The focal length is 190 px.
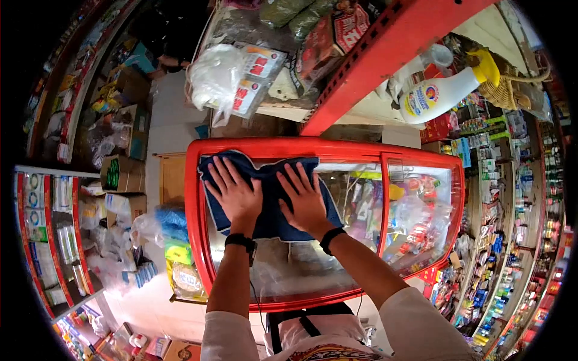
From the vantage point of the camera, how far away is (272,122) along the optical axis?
701 millimetres

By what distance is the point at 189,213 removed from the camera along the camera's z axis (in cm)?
43.7

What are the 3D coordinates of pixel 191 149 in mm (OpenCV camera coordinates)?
(-296, -98, 453)

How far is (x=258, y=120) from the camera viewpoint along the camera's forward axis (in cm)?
67.6

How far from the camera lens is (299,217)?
0.473m

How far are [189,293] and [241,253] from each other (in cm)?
58.0

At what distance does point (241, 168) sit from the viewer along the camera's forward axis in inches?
18.56

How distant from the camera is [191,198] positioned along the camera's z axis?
43.5 centimetres

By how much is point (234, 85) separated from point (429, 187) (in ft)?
3.143

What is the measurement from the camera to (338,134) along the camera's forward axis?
76.4cm

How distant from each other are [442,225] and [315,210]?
0.782 meters

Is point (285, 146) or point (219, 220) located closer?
point (219, 220)

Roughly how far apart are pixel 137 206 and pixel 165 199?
0.789 m

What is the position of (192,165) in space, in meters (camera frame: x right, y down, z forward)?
(-0.280, -0.052, 0.442)

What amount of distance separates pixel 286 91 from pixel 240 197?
273mm

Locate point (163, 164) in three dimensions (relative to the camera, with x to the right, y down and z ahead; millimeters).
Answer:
(-593, -91, 663)

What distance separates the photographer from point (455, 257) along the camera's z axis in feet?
4.314

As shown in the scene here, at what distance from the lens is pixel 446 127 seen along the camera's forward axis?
1364 millimetres

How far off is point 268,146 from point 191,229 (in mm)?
330
